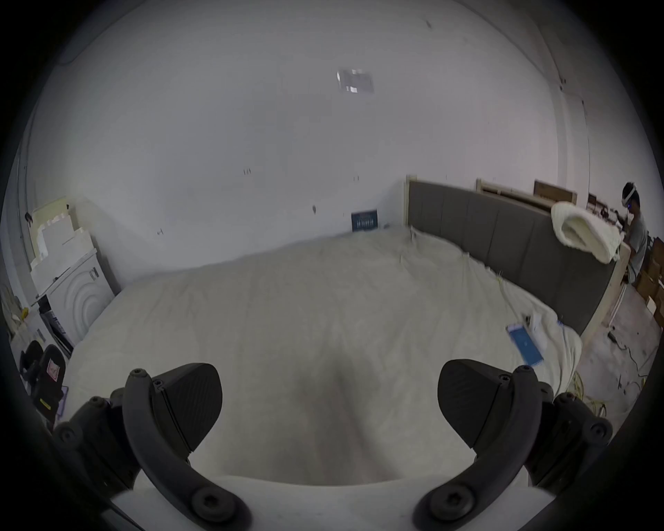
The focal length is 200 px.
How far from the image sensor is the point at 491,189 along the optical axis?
1.216m

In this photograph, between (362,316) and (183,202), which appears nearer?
(362,316)

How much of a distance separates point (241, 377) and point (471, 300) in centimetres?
69.1

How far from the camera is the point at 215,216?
3.200 feet

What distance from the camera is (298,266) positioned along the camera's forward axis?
0.861m

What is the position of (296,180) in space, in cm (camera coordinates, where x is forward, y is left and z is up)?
(101.9, 19.9, 47.3)

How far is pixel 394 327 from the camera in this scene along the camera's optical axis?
1.637 feet

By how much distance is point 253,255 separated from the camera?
3.456 ft

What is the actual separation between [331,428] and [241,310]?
0.477m

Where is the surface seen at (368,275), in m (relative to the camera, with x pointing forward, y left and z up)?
(0.734, -0.136, -0.034)

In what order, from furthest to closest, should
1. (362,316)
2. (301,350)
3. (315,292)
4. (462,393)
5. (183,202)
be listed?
(183,202) > (315,292) > (362,316) > (301,350) > (462,393)

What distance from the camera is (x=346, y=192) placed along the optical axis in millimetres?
1120

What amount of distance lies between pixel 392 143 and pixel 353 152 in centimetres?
27.1

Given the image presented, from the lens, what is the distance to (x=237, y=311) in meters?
0.614

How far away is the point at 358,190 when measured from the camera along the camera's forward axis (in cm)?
113.4

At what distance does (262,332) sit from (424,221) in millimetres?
971

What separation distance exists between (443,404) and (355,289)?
59.1cm

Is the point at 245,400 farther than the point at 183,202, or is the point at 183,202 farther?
the point at 183,202

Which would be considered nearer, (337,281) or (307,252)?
(337,281)

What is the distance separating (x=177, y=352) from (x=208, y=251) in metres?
0.749

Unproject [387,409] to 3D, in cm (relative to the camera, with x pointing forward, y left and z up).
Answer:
(31.5, -10.9, -28.5)

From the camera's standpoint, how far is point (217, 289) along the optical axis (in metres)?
0.755

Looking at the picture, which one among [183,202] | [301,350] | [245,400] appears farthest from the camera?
[183,202]
